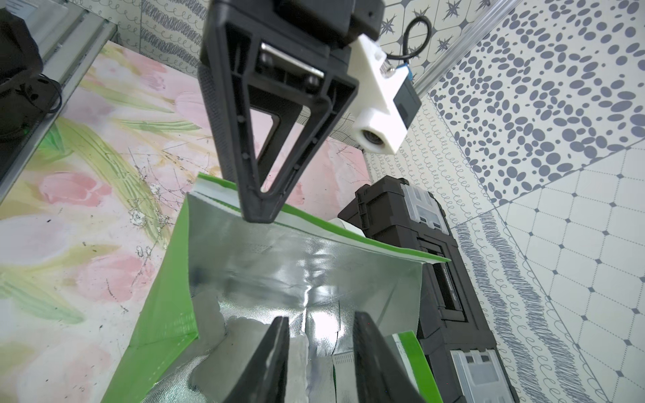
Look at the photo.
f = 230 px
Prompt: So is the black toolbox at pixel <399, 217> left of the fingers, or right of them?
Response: Right!

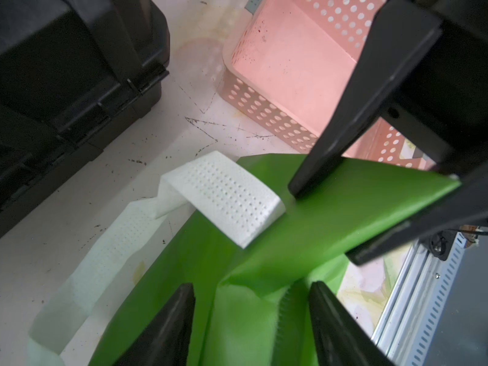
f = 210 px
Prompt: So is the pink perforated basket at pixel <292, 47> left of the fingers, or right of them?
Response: Right!

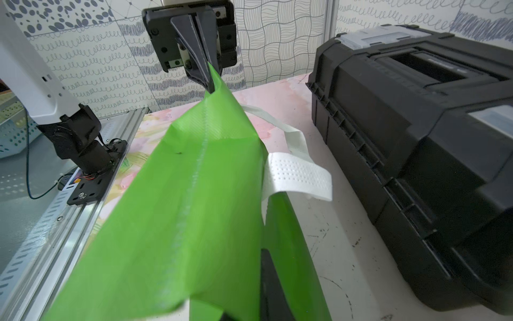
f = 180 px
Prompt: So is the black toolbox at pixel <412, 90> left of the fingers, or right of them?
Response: Right!

